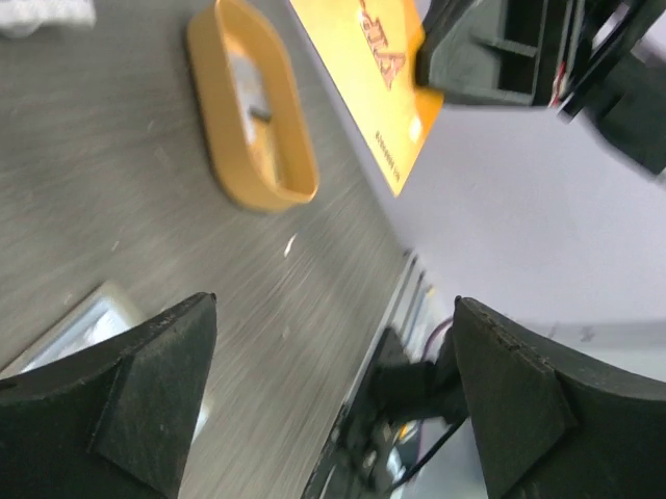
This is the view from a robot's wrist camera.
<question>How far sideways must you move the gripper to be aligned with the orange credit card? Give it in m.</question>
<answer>The lateral shift required before the jaws line up with the orange credit card is 0.010 meters right.</answer>
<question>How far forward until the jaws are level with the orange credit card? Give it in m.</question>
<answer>The approach depth from the fingertips to the orange credit card is about 0.062 meters.</answer>
